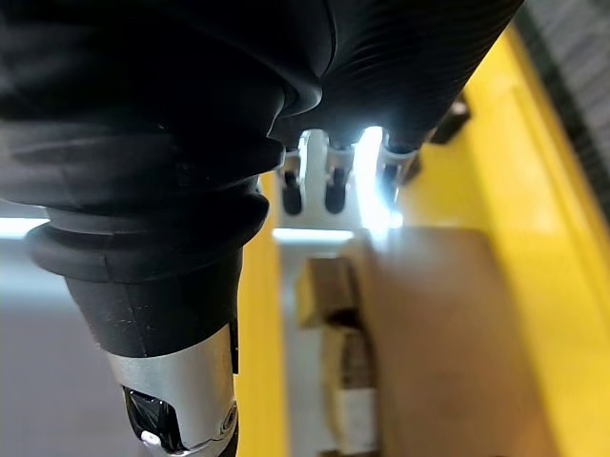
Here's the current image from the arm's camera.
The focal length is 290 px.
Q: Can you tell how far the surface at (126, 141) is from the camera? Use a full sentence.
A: The surface at (126, 141) appears at a camera distance of 1.8 inches.
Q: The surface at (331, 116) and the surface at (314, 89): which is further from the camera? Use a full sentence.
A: Of the two, the surface at (331, 116) and the surface at (314, 89), the farther is the surface at (331, 116).
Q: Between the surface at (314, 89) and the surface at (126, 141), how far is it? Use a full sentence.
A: Taking depth into account, the surface at (126, 141) and the surface at (314, 89) are 1.5 inches apart.
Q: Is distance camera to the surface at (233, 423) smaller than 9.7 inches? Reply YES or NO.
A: YES
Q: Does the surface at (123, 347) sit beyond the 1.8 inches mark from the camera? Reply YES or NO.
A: YES
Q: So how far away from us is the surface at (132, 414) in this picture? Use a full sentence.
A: From where the picture was taken, the surface at (132, 414) is about 3.1 inches away.
